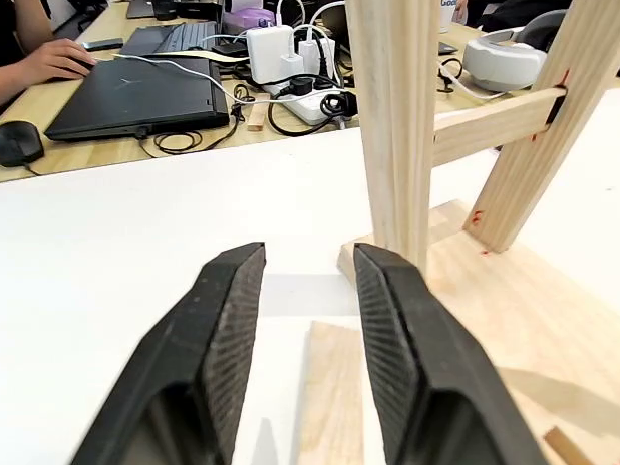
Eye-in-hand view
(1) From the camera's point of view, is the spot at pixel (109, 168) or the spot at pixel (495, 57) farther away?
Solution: spot at pixel (495, 57)
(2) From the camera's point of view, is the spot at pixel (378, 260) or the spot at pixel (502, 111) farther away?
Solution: spot at pixel (502, 111)
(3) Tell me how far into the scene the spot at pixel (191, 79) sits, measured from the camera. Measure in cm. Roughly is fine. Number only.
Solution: 50
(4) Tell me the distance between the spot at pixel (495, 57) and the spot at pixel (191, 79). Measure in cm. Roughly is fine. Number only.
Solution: 48
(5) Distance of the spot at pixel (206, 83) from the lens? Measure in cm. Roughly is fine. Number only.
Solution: 49
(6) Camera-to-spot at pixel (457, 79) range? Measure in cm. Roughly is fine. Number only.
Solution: 53
